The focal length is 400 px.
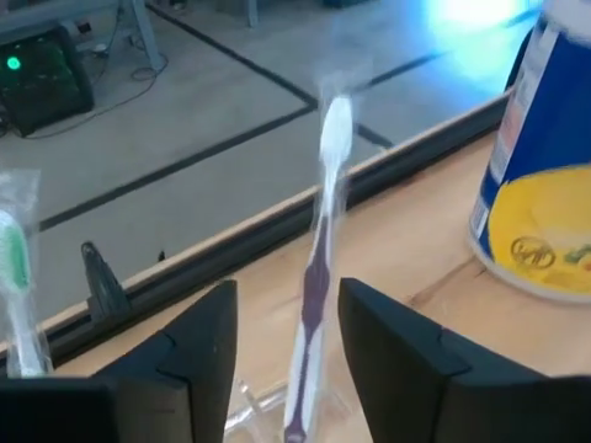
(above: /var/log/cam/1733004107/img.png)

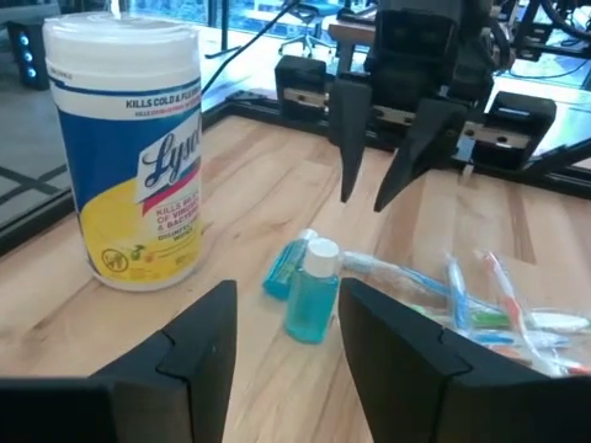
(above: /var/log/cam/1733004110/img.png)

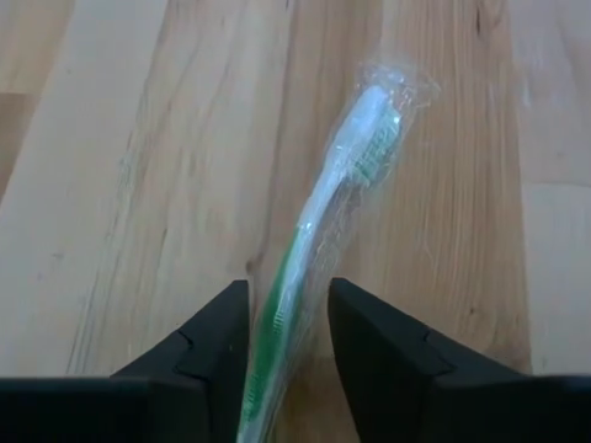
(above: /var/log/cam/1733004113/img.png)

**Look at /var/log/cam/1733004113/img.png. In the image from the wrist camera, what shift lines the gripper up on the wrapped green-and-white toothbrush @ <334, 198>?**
I'd say 15 mm to the right and 20 mm up.

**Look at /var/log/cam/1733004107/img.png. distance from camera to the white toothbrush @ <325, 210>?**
177 mm.

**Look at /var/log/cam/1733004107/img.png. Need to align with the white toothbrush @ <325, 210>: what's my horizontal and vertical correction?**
20 mm to the right and 1 mm up.

